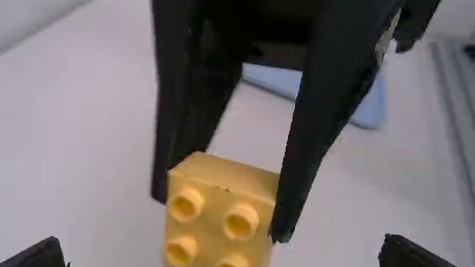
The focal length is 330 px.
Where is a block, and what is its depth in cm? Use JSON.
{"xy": [217, 245], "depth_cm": 9.3}
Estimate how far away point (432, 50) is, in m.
0.751
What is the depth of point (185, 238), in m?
0.095
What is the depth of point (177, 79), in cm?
9.5
